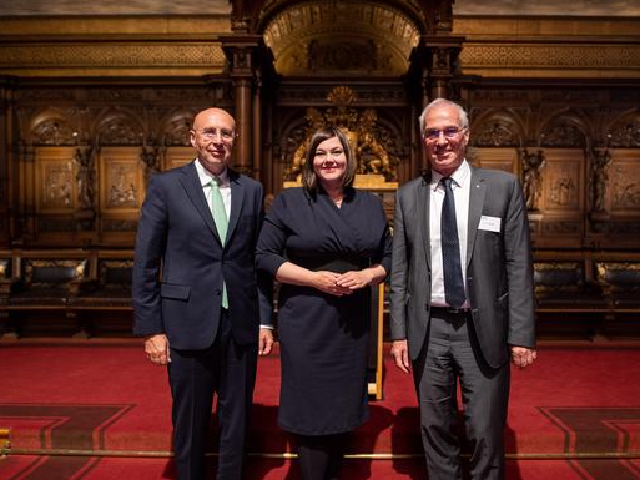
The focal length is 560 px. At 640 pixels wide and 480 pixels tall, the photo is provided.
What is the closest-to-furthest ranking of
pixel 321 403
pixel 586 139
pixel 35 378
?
pixel 321 403
pixel 35 378
pixel 586 139

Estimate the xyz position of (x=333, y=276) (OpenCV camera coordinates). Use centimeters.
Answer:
(6, 15, 227)

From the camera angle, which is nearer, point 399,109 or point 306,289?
point 306,289

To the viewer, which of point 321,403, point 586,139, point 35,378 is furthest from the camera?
point 586,139

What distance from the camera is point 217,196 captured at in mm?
2430

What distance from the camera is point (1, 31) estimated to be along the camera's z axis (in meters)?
9.41

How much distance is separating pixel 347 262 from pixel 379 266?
16 centimetres

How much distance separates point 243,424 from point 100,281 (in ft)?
17.3

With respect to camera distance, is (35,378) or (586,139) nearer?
(35,378)

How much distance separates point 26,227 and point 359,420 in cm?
830

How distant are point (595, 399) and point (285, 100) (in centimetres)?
652

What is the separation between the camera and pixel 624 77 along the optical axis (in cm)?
856

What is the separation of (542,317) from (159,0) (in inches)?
290

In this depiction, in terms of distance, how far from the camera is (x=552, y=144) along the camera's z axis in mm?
8683

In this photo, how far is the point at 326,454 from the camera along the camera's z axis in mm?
2386

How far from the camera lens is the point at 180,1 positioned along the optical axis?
29.5ft

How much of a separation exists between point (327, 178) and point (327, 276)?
409 millimetres

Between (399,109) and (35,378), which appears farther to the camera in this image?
(399,109)

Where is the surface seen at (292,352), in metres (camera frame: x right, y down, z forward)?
(-0.11, 0.48, 2.37)

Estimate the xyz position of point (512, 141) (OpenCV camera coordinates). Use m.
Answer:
(3.02, -1.54, 8.71)

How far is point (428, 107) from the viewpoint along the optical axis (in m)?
2.34

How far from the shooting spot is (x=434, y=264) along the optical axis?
2357mm

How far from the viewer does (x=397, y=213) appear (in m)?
2.42
